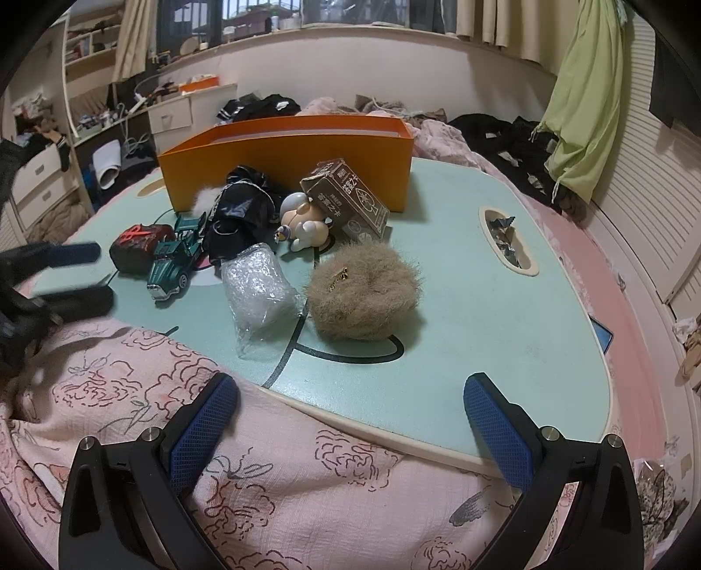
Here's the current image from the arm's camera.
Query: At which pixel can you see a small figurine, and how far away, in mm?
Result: (303, 222), 185 millimetres
